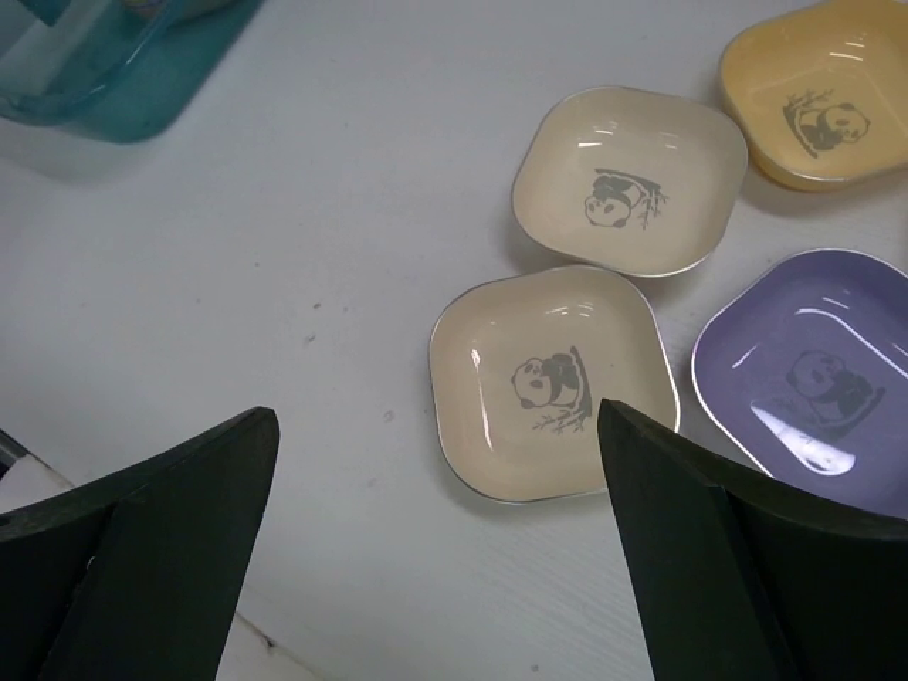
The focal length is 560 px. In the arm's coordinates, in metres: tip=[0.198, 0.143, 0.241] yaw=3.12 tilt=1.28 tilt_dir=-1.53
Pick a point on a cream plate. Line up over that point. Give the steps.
Cream plate: pixel (528, 351)
Going straight down, the gripper lands at: (518, 511)
Error right in the picture ≈ 0.012 m
Error up in the picture ≈ 0.105 m
Picture right, in the arm's axes = (cos(yaw), sin(yaw)) = (cos(3.12), sin(3.12)) = (-1.000, 0.022)
Picture up, in the arm's axes = (-sin(yaw), cos(yaw)) = (-0.022, -1.000)
Move = error right × picture right + error up × picture up = 0.012 × (-1.000, 0.022) + 0.105 × (-0.022, -1.000) = (-0.014, -0.105) m
New position = tip + move = (0.198, 0.143) + (-0.014, -0.105) = (0.184, 0.038) m
Distance to move = √((-0.014)² + (-0.105)²) = 0.106 m
Lined up before the move (within 0.02 m)? 0.106 ≥ 0.02, so no
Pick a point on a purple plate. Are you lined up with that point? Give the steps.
Purple plate: pixel (802, 362)
Going straight down, the gripper lands at: (518, 511)
Error right in the picture ≈ 0.181 m
Error up in the picture ≈ 0.083 m
Picture right, in the arm's axes = (cos(yaw), sin(yaw)) = (cos(3.12), sin(3.12)) = (-1.000, 0.022)
Picture up, in the arm's axes = (-sin(yaw), cos(yaw)) = (-0.022, -1.000)
Move = error right × picture right + error up × picture up = 0.181 × (-1.000, 0.022) + 0.083 × (-0.022, -1.000) = (-0.183, -0.079) m
New position = tip + move = (0.198, 0.143) + (-0.183, -0.079) = (0.015, 0.064) m
Distance to move = √((-0.183)² + (-0.079)²) = 0.199 m
Lined up (within 0.02 m)? 0.199 ≥ 0.02, so no
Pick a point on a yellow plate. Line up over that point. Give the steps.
Yellow plate: pixel (815, 78)
Going straight down, the gripper lands at: (518, 511)
Error right in the picture ≈ 0.237 m
Error up in the picture ≈ 0.300 m
Picture right, in the arm's axes = (cos(yaw), sin(yaw)) = (cos(3.12), sin(3.12)) = (-1.000, 0.022)
Picture up, in the arm's axes = (-sin(yaw), cos(yaw)) = (-0.022, -1.000)
Move = error right × picture right + error up × picture up = 0.237 × (-1.000, 0.022) + 0.300 × (-0.022, -1.000) = (-0.244, -0.295) m
New position = tip + move = (0.198, 0.143) + (-0.244, -0.295) = (-0.046, -0.152) m
Distance to move = √((-0.244)² + (-0.295)²) = 0.383 m
Lined up before the move (within 0.02 m)? 0.383 ≥ 0.02, so no
